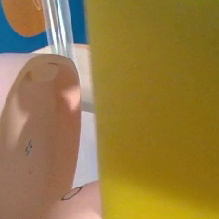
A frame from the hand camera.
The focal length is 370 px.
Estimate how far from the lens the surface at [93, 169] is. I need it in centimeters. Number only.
58.4
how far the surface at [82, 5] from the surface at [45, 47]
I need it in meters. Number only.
0.128
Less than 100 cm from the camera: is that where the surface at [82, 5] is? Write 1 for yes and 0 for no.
1
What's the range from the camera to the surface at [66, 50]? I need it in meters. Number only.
0.841
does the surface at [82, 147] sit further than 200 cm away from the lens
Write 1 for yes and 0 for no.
0
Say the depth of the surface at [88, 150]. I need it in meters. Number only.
0.643
